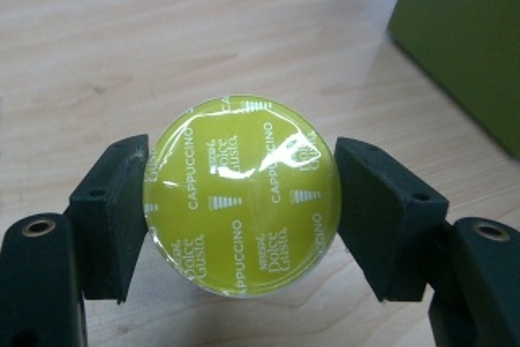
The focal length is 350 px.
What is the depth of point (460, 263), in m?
0.063
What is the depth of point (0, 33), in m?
0.267
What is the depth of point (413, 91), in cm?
21.0
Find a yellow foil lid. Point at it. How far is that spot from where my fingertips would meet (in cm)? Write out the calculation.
Where the fingertips would meet: at (239, 176), depth ≈ 11.4 cm
Yellow foil lid: at (243, 180), depth ≈ 9.0 cm
Ahead = object depth - fingertip depth = 9.0 - 11.4 = -2.4 cm
Right of the fingertips ≈ -0.1 cm
Down from the fingertips ≈ 0.0 cm
Total distance = √(ahead² + right² + down²) = √((-2.4)² + (-0.1)² + 0.0²) = 2.4 cm
